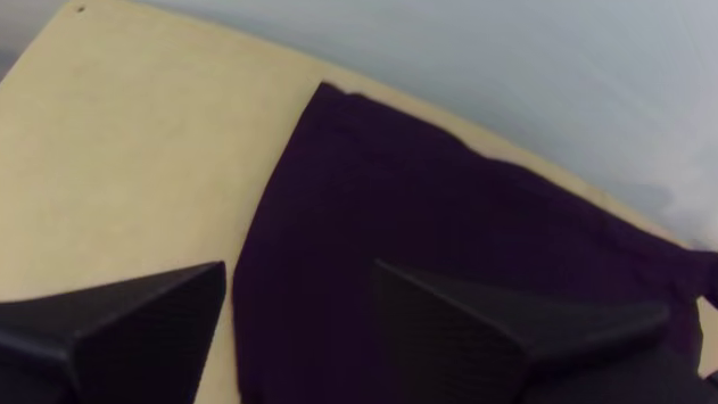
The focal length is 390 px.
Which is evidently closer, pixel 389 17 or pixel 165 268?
pixel 165 268

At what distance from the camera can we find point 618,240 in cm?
35.6

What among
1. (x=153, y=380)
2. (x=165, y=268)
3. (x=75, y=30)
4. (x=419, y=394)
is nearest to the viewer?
(x=153, y=380)

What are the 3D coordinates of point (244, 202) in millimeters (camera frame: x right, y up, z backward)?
(-77, 0, -258)

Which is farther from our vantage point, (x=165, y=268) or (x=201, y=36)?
(x=201, y=36)

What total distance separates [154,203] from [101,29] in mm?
181

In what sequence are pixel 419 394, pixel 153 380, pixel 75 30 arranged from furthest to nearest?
1. pixel 75 30
2. pixel 419 394
3. pixel 153 380

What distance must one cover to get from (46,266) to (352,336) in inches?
8.06

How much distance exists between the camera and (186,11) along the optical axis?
0.305 m

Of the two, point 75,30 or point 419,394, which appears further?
point 75,30

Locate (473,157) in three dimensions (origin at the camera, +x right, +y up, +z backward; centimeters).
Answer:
(9.7, 3.6, -32.0)

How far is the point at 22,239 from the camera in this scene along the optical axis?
19.2 cm

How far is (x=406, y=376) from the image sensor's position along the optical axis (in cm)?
8.7

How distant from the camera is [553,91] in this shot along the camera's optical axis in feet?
1.096

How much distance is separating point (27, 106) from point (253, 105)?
19.0 centimetres

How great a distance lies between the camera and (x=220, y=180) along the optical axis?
10.13 inches

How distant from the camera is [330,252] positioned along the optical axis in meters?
0.248

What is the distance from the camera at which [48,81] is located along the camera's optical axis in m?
0.235

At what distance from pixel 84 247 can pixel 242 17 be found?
9.25 inches

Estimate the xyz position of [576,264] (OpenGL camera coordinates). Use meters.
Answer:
(0.207, -0.061, -0.327)

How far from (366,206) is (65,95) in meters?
0.251

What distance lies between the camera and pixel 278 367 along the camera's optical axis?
0.216 metres
